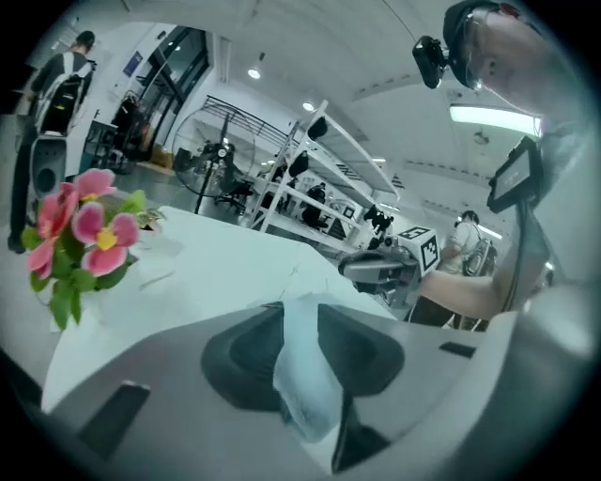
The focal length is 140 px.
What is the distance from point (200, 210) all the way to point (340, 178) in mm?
1929

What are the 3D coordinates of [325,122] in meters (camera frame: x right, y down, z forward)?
(0.240, -1.079, 1.110)

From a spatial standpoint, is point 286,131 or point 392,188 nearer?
point 392,188

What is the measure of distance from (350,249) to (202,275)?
7.462ft

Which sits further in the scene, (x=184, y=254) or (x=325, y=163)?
(x=325, y=163)

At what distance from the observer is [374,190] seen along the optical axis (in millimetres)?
2572

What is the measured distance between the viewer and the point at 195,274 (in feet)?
0.721

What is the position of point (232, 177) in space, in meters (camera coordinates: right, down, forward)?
(-0.643, -0.575, 1.223)

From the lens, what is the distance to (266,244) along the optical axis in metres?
0.520

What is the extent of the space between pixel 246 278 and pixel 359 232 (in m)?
2.729

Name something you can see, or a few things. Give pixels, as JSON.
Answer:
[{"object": "small blue sign", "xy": [130, 64]}]

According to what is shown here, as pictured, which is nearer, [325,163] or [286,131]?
[325,163]

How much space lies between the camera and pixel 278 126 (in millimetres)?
5537

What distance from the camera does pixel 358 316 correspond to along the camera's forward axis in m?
0.085

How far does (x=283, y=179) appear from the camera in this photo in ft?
4.125

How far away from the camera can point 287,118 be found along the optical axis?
547.1 cm

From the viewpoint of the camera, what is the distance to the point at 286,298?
0.288m

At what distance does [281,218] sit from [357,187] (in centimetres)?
104.1
